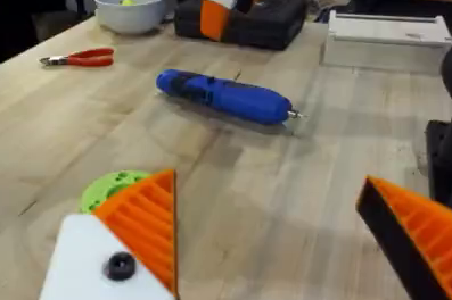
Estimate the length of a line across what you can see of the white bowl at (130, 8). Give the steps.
Physical size ≈ 14.6 cm
Edges: (95, 11), (167, 9)
Apparent size = √((167 − 95)² + (11 − 9)²) = 72 px
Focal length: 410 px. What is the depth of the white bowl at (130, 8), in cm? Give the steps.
Distance from the camera = focal length × physical size ÷ apparent size = 410 × 14.6 ÷ 72 = 83.1 cm
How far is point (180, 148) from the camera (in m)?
0.52
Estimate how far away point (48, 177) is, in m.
0.48
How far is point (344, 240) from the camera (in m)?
0.39
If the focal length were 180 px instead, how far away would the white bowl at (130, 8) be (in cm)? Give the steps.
Distance from the camera = focal length × physical size ÷ apparent size = 180 × 14.6 ÷ 72 = 36.5 cm
